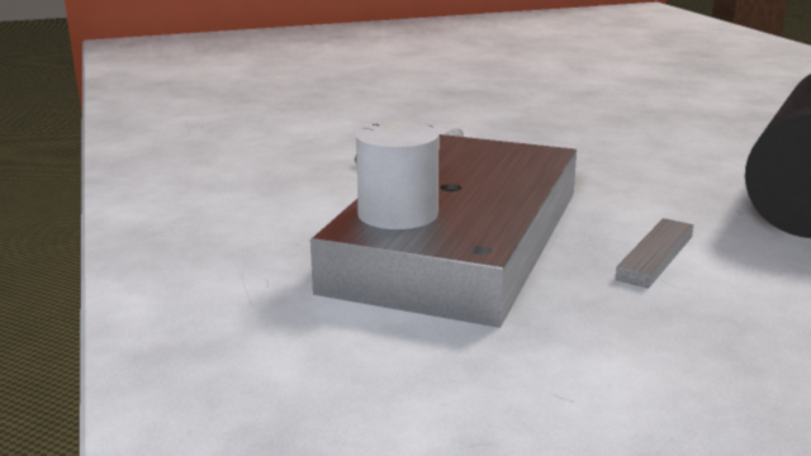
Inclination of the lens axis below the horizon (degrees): 24
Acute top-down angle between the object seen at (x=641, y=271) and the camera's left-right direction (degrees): 57
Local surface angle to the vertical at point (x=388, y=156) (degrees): 0
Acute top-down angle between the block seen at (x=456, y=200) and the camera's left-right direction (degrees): 69
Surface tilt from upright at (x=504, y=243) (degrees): 90
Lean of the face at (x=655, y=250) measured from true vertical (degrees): 90
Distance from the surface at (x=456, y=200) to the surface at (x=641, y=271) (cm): 8.3
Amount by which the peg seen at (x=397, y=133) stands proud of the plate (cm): 3.5
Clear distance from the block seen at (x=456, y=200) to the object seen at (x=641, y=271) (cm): 3.4
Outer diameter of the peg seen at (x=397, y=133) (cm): 3.3
